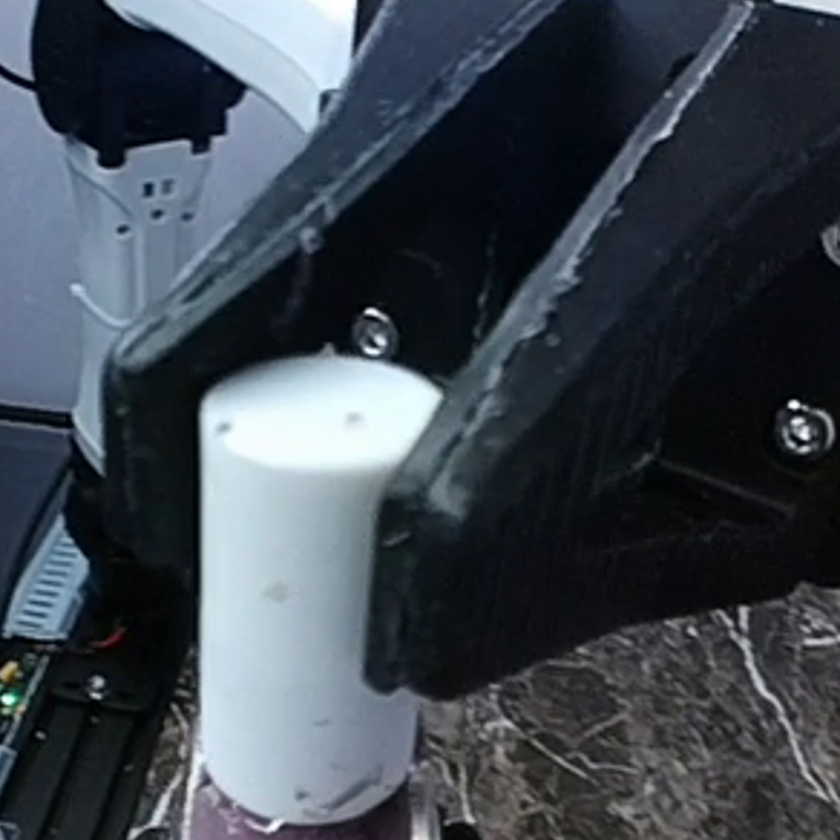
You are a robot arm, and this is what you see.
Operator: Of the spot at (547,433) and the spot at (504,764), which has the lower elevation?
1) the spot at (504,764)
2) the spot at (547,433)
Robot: 1) the spot at (504,764)
